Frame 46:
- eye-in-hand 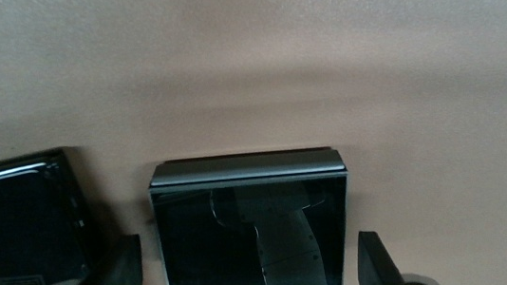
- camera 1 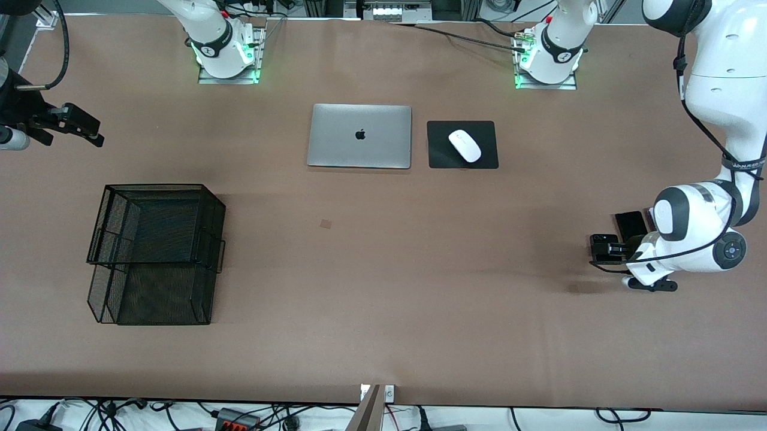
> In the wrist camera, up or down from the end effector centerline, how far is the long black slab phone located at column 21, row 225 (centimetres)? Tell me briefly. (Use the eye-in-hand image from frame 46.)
Around 1.9 cm up, I think.
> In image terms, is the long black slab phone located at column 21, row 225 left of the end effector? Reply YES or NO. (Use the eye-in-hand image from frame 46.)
YES
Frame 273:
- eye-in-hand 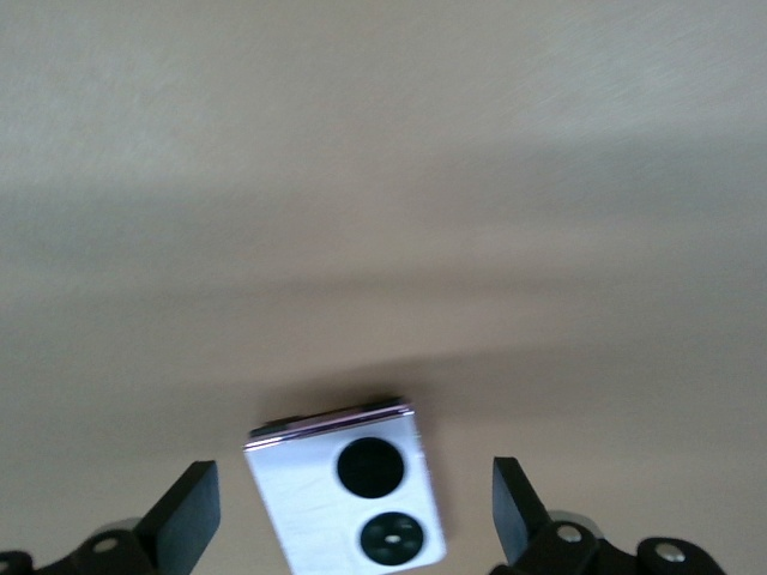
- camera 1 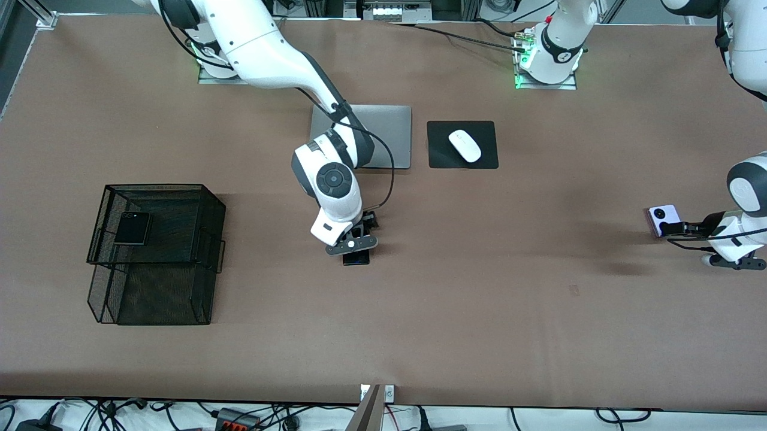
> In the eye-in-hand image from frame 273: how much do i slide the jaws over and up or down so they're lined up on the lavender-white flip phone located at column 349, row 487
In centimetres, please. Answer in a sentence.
Translate 0.7 cm to the left and 2.8 cm down.
